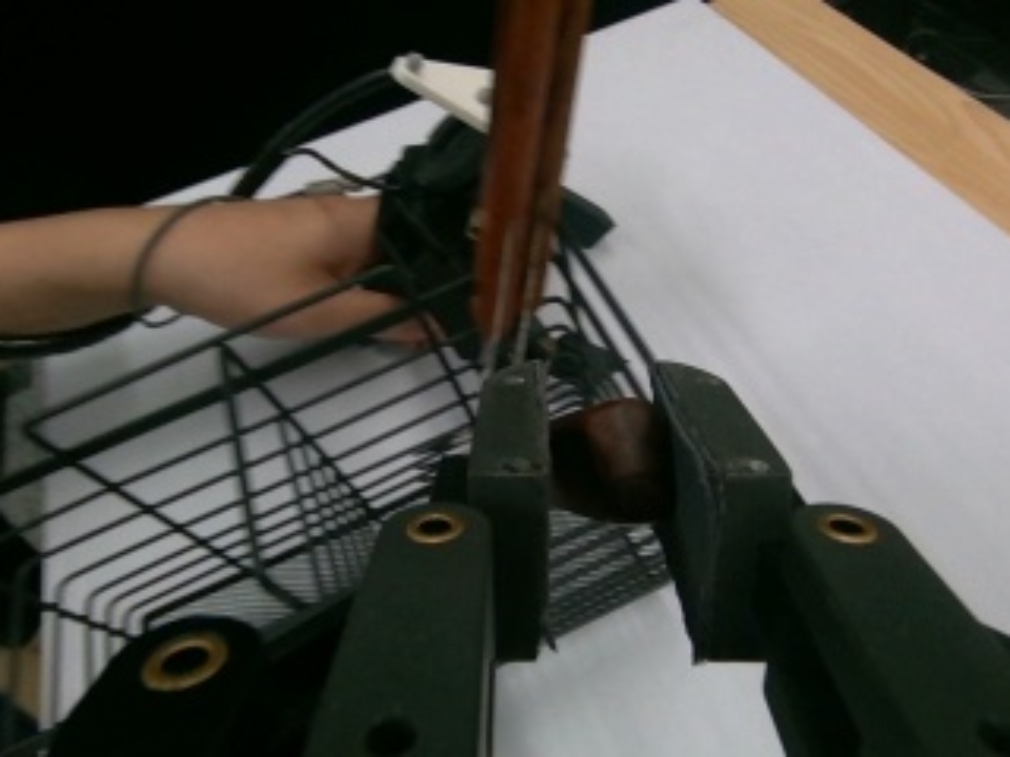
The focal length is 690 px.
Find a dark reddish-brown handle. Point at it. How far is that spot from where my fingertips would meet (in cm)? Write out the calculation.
Where the fingertips would meet: at (598, 418), depth ≈ 11.2 cm
Dark reddish-brown handle: at (604, 458), depth ≈ 9.4 cm
Forward = object depth - fingertip depth = 9.4 - 11.2 = -1.8 cm
Right of the fingertips ≈ -0.1 cm
Down from the fingertips ≈ 0.5 cm
Straight-line distance = √(forward² + right² + down²) = √((-1.8)² + (-0.1)² + 0.5²) = 1.9 cm
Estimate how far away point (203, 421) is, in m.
0.360
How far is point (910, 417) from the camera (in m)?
0.299
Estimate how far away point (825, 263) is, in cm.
35.4
